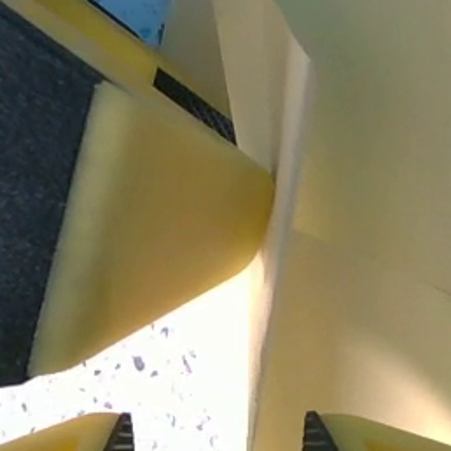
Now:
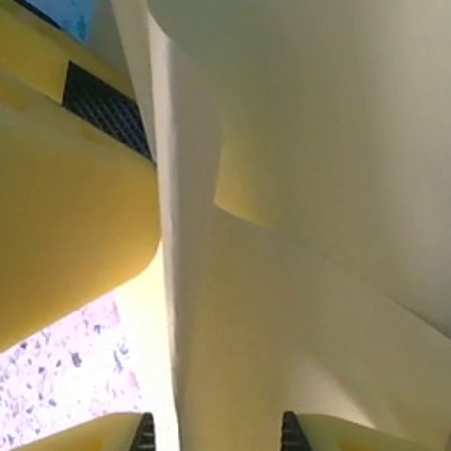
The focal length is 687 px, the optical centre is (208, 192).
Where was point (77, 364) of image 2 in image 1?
[140, 367]
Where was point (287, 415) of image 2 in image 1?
on the gripper
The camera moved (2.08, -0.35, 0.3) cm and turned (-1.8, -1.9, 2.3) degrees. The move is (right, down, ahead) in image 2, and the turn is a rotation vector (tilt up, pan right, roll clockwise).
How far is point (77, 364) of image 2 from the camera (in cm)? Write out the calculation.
Match in image 1: (140, 367)
Lens distortion: small
Without the rotation = (140, 367) rotated by (1.8, 1.9, -2.3) degrees = (170, 346)
Parallax in x = 170 - 77 = 93 px
Pixels from centre = 170 - 208 = -38 px
Depth = (focal length × move right - pixels from centre × move ahead) / parallax = (687 × 2.08 - (-38) × 0.3) / 93 = (1428.96 - (-11.4)) / 93 = 1440.36 / 93 = 15.5 cm
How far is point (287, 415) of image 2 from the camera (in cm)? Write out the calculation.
Match in image 1: it moves with the camera, so can't triangulate
Depth by eye ≈ 9.1 cm
